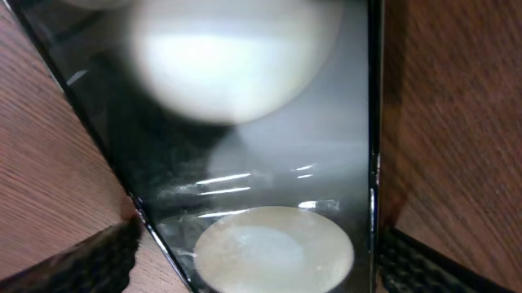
(1) From the camera, how far is the phone, in inches? Round it.
Solution: 3 in.
